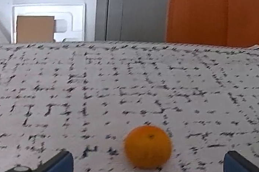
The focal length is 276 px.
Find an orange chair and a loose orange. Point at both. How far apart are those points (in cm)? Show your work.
Orange chair: at (227, 9), depth ≈ 82.0 cm
Loose orange: at (148, 146), depth ≈ 23.4 cm
Offset across the image ≈ 38.7 cm
Depth offset = 82.0 − 23.4 = 58.6 cm
Straight-line distance = √(offset across the image² + depth offset²) = √(38.7² + 58.6²) = 70.2 cm
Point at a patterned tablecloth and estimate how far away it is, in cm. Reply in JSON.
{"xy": [23, 109], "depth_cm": 29.4}
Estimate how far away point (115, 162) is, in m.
0.250
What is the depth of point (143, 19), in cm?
171.3
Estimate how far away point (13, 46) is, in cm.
45.4
